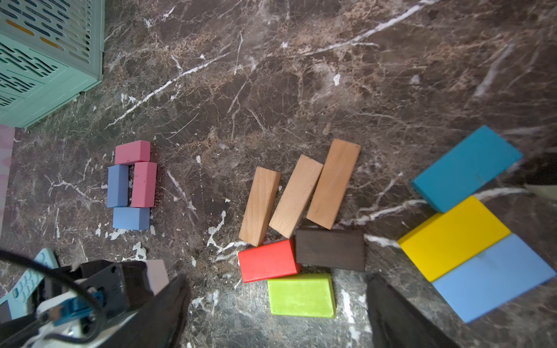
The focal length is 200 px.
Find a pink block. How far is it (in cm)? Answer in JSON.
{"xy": [146, 168], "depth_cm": 27.5}
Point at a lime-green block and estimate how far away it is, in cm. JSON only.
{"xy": [300, 294], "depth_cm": 17.9}
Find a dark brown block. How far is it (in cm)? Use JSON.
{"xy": [325, 248], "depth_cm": 17.5}
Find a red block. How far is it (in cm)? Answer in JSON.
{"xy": [267, 261], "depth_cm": 19.4}
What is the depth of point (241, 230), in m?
0.210
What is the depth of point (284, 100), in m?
0.219
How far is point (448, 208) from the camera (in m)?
0.144
